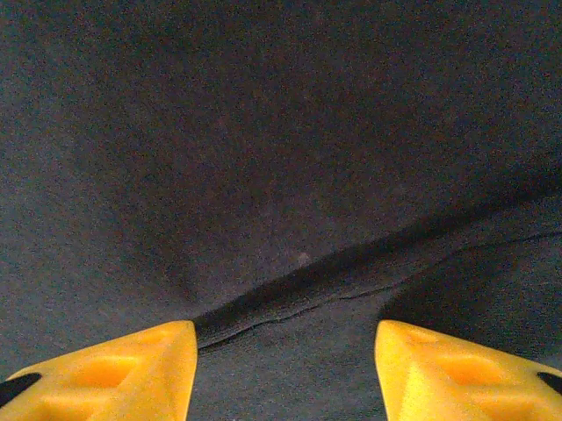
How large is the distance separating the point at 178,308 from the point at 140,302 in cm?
1.2

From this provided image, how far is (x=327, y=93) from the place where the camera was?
0.07m

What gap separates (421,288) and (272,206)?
0.137 ft

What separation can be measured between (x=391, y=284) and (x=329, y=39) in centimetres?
5.7

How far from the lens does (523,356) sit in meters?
0.09

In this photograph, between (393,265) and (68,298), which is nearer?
(393,265)

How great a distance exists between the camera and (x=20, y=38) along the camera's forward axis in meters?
0.07

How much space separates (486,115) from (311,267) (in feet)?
0.17

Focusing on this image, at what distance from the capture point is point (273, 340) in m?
0.10

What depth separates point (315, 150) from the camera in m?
0.07

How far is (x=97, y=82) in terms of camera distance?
0.230ft

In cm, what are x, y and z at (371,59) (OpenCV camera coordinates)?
(1.6, -2.7, 6.2)

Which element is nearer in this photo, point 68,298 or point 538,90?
point 538,90

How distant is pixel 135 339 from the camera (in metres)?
0.08

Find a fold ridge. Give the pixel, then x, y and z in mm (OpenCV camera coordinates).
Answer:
(351, 276), at (17, 17, 85)

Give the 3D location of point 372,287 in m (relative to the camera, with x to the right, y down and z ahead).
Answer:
(0.022, 0.020, 0.085)

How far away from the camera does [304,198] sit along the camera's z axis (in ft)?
0.26
